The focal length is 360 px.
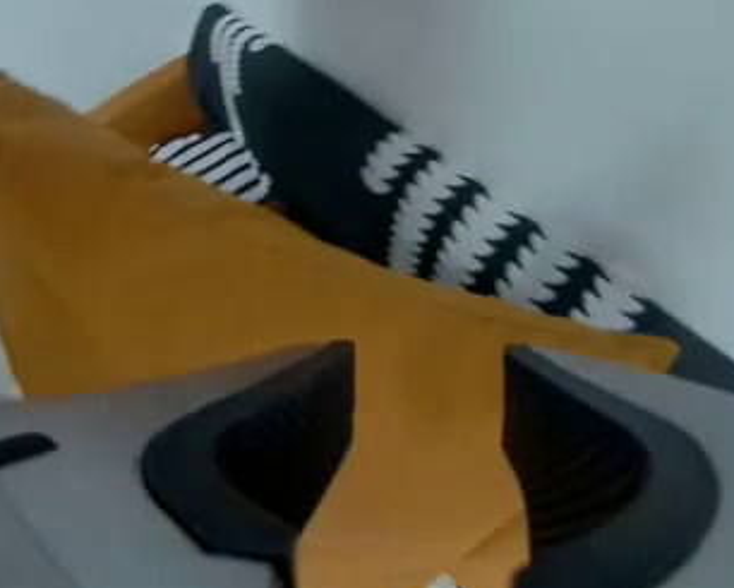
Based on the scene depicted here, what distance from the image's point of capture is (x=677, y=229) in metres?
0.175

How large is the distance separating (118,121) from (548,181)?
0.965 metres

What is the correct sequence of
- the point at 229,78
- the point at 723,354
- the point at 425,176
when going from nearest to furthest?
the point at 723,354, the point at 425,176, the point at 229,78

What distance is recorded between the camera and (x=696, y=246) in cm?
17.1

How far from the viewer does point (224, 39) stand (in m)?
0.600

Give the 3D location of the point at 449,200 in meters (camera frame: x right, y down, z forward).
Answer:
(0.078, -0.086, 0.330)

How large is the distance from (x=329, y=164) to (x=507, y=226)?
0.251m

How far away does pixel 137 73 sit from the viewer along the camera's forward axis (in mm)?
951

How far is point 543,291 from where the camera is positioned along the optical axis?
285 millimetres

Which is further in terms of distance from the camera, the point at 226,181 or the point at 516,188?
the point at 226,181

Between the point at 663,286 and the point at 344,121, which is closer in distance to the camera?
the point at 663,286

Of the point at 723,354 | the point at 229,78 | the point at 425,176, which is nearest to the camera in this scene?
the point at 723,354

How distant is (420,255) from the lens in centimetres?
37.3

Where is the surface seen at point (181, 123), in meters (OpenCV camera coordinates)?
(-0.506, -0.412, 0.849)

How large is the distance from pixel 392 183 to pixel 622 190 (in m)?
0.232

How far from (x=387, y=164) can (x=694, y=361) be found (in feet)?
1.110

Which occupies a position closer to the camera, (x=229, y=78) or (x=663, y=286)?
(x=663, y=286)

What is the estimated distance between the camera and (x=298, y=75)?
1.532 ft

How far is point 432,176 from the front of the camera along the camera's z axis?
1.115 ft

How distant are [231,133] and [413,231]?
0.661m

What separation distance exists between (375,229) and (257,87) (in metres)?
0.358

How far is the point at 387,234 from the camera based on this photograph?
0.403m

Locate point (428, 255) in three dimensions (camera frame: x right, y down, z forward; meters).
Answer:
(0.061, -0.037, 0.365)
